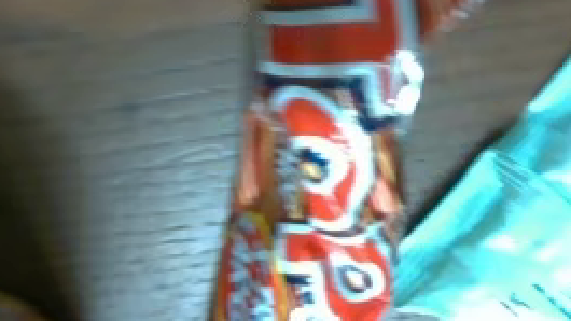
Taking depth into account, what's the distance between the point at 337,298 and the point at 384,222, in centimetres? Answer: 2.0cm
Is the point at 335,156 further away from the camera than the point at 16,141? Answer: no
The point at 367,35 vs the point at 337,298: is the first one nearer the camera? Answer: yes
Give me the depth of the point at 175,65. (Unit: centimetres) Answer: 15.4cm
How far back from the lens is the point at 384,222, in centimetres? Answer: 14.2cm
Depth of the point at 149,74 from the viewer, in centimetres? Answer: 15.5cm
